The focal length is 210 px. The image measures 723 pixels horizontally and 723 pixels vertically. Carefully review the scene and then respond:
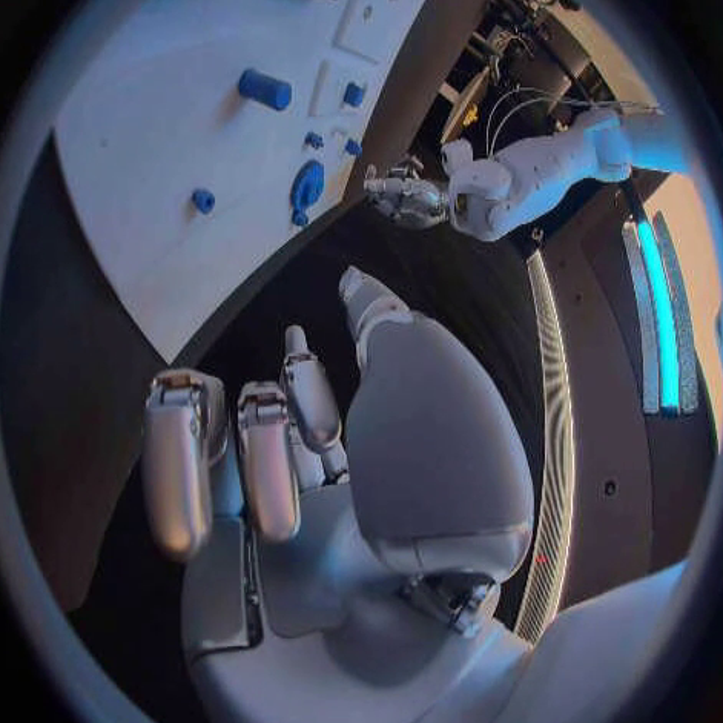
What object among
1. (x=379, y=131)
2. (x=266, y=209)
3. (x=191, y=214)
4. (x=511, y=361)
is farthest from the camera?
(x=511, y=361)

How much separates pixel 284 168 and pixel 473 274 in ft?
4.476

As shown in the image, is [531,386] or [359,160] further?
[531,386]

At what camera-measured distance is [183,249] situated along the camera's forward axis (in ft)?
0.419

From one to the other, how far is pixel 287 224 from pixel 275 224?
0.033 metres

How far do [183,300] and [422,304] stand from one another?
92.5cm

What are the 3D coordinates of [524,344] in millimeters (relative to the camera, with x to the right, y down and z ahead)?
(1174, -97, 1225)

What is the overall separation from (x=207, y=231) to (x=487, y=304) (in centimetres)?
141.5

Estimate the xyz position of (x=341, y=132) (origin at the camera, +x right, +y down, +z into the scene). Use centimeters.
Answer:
(-2.7, -26.4, 22.8)

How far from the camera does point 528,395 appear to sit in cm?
107.2

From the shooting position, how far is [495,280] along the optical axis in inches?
52.40

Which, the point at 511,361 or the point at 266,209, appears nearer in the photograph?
the point at 266,209

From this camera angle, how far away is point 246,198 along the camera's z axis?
166 millimetres

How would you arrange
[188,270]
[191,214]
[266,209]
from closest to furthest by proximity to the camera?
[191,214] < [188,270] < [266,209]

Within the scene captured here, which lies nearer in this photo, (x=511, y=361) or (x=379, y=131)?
(x=379, y=131)

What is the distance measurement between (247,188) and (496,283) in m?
1.657

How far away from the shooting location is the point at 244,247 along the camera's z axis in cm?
21.2

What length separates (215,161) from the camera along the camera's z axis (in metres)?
0.106

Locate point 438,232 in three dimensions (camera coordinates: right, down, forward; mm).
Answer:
(512, -685, 1224)

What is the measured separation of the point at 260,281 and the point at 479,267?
1.482 meters

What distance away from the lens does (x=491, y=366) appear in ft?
3.274

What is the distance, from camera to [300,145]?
0.182 metres

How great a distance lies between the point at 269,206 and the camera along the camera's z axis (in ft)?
0.682
